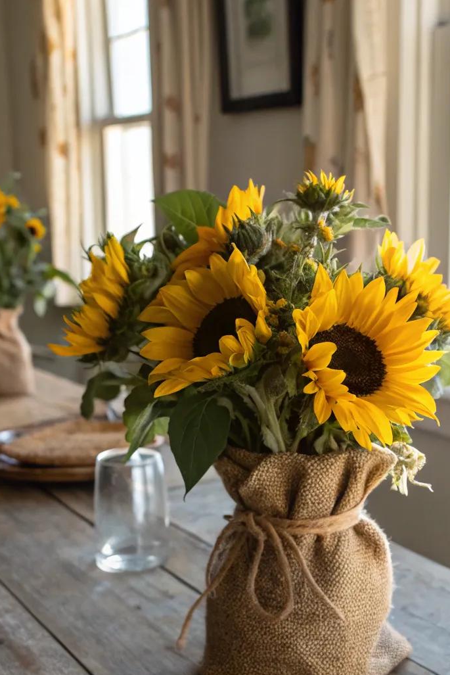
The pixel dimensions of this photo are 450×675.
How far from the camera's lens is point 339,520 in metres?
0.75

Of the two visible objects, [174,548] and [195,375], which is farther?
[174,548]

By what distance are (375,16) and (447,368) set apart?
144 cm

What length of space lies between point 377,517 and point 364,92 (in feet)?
3.11

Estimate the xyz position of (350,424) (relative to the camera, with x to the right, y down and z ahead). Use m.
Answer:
(0.09, 0.06, 0.66)

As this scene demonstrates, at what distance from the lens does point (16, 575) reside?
1.07 metres

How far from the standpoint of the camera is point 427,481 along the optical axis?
2076mm

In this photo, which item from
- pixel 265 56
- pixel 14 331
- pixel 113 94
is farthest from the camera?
pixel 113 94

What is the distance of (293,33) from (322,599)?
6.44 feet

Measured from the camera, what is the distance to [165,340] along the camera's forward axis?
2.37 feet

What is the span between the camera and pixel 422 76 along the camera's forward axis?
210 centimetres

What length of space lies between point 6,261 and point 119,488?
3.39 feet

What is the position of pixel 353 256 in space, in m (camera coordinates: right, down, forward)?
(0.29, -0.18, 2.15)

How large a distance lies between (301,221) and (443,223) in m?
1.41

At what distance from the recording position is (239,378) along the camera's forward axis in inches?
27.3

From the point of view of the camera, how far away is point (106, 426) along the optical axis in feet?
5.33

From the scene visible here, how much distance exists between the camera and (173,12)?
2.89m

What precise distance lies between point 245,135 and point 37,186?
185 centimetres

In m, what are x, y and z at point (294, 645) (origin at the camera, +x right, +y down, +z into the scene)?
(0.06, 0.25, 0.76)

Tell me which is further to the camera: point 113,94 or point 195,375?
point 113,94

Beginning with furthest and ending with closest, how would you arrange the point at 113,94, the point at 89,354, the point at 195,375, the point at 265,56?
the point at 113,94
the point at 265,56
the point at 89,354
the point at 195,375

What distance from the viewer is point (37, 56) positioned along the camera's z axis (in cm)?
395

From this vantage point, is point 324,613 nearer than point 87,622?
Yes
